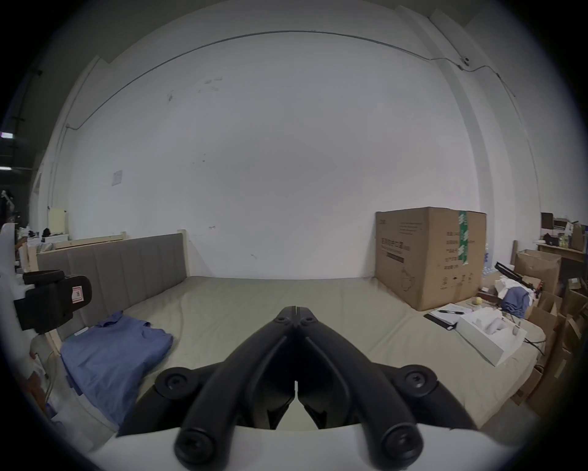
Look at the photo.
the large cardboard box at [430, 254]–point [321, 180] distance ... 3 ft
